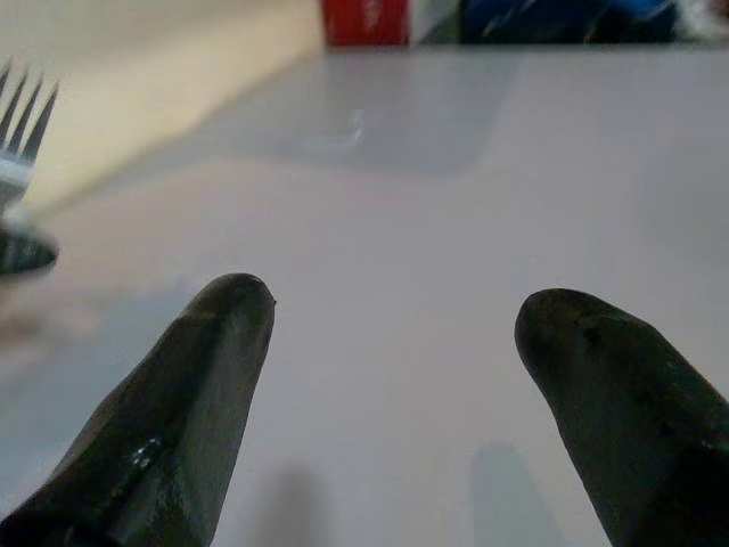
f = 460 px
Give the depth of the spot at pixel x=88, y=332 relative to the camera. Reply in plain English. Close to 10 inches.
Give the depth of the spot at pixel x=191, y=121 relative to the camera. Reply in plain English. Close to 20 inches.
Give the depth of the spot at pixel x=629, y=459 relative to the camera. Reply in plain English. Close to 3 inches.
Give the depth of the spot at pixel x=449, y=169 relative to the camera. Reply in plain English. Close to 15 inches.
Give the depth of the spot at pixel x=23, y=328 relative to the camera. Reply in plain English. Close to 10 inches.
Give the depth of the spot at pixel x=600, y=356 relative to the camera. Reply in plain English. Close to 3 inches.
